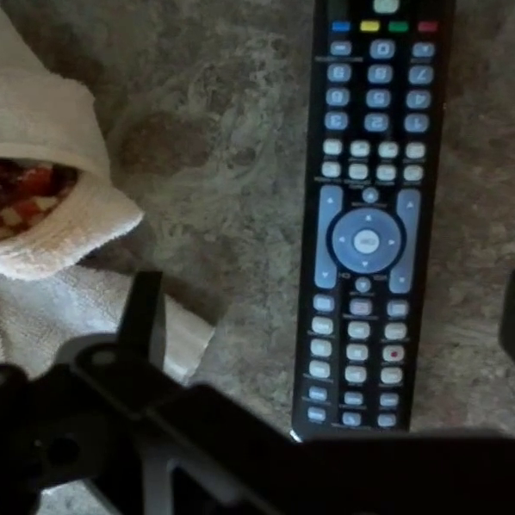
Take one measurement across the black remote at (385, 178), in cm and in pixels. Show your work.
True size ≈ 4.5 cm
Opposite edges: (304, 173), (437, 182)
Apparent size = sqrt((437 - 304)^2 + (182 - 173)^2) = 133 px
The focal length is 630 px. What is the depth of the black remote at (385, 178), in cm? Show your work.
Depth = focal length * true size / apparent size = 630 * 4.5 / 133 = 21.3 cm
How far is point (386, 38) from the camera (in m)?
0.20
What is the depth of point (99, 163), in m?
0.24
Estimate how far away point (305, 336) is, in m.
0.23
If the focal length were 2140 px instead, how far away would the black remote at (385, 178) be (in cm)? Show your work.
Depth = focal length * true size / apparent size = 2140 * 4.5 / 133 = 72.4 cm
